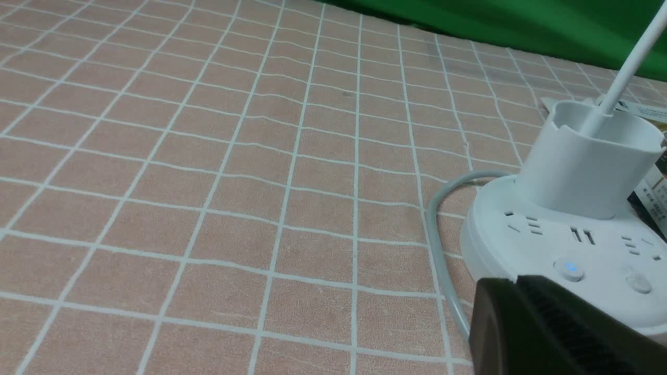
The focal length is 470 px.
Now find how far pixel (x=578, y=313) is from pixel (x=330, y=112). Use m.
0.358 meters.
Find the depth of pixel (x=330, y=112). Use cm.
43.8 centimeters.
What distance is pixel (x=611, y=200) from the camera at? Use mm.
303 millimeters.
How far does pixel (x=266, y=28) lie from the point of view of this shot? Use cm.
57.1 centimeters.
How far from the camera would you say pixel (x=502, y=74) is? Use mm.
570 millimeters.
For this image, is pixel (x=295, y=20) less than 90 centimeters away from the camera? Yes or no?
Yes.
